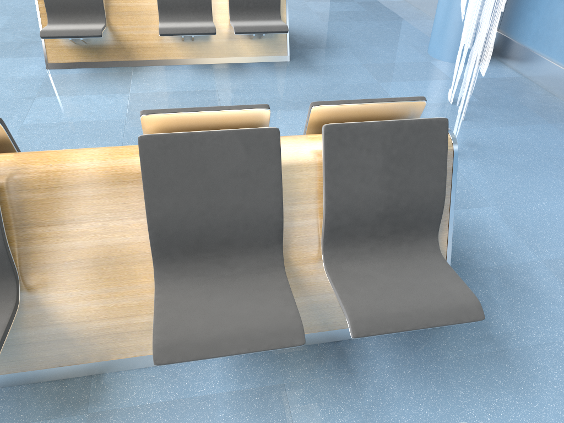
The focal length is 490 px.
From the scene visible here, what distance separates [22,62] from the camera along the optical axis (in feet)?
15.1

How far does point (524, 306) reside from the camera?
2.30 metres

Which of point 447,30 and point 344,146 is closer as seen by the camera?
point 344,146

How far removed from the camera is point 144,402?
1837 mm

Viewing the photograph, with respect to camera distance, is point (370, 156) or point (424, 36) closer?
point (370, 156)

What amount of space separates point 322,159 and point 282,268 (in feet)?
1.46

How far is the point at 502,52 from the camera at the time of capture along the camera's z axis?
5.06m

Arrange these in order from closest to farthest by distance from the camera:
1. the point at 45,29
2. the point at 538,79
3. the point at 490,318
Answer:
1. the point at 490,318
2. the point at 45,29
3. the point at 538,79

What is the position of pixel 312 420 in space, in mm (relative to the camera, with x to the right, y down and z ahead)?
(111, 771, 1802)

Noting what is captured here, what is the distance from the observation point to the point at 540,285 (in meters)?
2.42

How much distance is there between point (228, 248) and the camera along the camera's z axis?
1843mm

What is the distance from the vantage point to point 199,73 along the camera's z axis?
453cm

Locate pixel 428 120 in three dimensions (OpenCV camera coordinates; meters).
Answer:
(0.55, -0.34, 1.84)

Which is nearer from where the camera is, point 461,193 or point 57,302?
point 57,302

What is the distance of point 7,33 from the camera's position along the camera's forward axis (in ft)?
17.3

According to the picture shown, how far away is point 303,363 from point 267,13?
368cm

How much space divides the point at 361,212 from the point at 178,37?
11.3ft

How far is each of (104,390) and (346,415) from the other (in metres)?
0.93

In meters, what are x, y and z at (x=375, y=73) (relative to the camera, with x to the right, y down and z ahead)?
(0.90, -1.32, 4.69)

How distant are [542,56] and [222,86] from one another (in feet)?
9.70

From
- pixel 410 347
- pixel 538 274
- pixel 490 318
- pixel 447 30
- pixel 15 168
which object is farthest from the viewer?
pixel 447 30

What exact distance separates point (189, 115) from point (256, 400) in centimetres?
111

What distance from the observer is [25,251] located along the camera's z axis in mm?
1743
